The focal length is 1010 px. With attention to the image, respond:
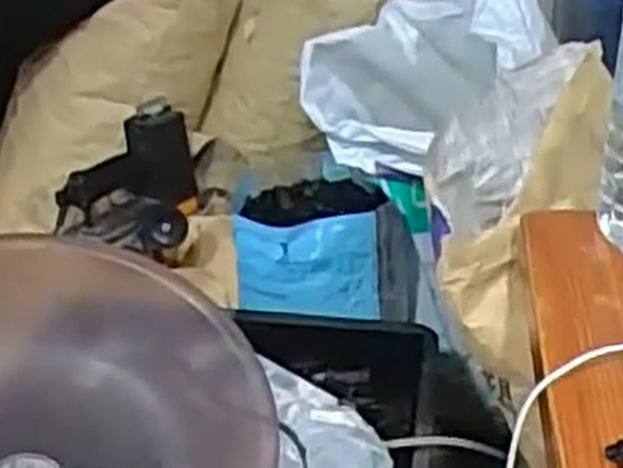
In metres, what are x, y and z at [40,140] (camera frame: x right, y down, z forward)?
(-0.386, -0.135, 1.497)

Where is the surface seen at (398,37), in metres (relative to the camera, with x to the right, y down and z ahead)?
(0.097, -0.220, 1.121)

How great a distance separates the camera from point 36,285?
1.043 metres

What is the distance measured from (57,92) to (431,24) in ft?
1.953

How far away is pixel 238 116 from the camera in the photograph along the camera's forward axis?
153.3 centimetres

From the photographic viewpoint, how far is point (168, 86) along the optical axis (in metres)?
1.409

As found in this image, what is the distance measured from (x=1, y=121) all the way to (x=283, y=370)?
71.2 centimetres

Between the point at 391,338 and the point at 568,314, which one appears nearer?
the point at 568,314

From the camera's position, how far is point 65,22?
1.461 meters

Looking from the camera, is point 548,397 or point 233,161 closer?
point 548,397

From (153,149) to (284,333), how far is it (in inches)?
16.07

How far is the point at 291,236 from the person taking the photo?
1.057m

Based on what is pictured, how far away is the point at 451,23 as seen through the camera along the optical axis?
1.103 m

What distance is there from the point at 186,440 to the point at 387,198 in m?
0.312

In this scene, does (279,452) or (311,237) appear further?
(311,237)

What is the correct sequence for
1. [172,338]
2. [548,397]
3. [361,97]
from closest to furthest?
[548,397]
[172,338]
[361,97]

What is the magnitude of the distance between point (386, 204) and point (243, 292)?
179mm

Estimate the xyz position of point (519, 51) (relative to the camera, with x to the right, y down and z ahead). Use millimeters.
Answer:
(219, -193, 1049)

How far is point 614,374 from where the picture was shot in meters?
0.558

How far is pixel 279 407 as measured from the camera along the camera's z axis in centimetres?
95.7

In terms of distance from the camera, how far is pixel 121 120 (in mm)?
1448

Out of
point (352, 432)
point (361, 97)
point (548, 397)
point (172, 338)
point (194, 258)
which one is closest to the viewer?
point (548, 397)

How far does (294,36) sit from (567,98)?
18.69 inches
